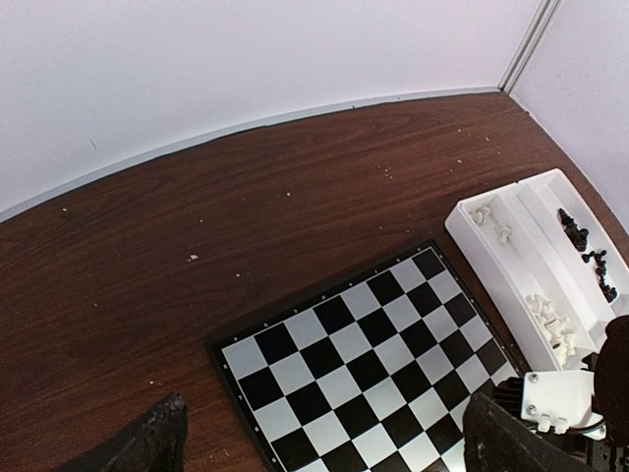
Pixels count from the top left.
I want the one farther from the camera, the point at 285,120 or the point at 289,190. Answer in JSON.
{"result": "point at 285,120"}

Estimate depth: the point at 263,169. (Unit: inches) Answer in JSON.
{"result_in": 16.6}

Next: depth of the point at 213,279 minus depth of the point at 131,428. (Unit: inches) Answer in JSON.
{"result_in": 10.6}

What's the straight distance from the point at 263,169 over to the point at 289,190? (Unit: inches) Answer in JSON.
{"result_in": 1.9}

